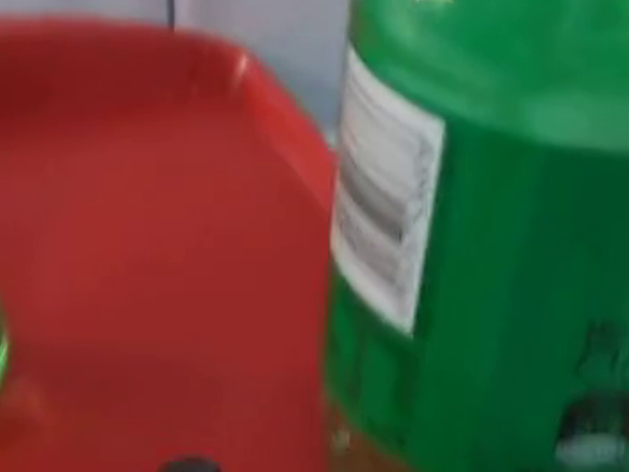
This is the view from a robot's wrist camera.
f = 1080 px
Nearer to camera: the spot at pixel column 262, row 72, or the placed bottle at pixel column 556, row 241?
placed bottle at pixel column 556, row 241

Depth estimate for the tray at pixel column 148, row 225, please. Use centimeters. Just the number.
36.5

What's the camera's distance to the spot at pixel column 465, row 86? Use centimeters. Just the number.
12.7

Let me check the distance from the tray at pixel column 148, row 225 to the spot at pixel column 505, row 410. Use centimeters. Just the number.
23.3

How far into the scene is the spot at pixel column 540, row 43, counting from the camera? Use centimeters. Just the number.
12.4

